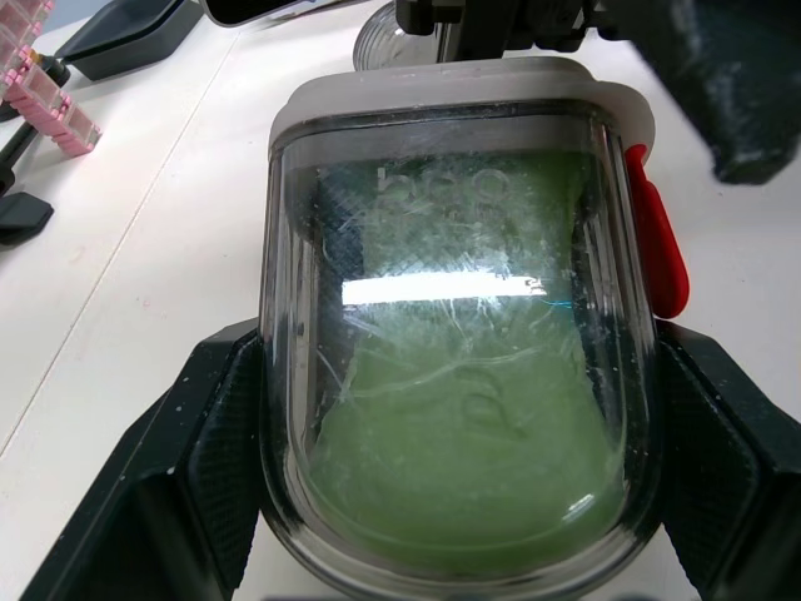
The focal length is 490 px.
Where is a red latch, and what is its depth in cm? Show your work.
Location: (657, 251)
Endpoints: (637, 146), (675, 317)
Size in pixels = √((675 − 637)² + (317 − 146)²) = 175 px
True size ≈ 3.2 cm
Depth = focal length × true size / size in pixels = 490 × 3.2 / 175 = 9.0 cm
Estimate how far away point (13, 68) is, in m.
0.288
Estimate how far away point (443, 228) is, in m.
0.078
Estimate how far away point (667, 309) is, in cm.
8.4
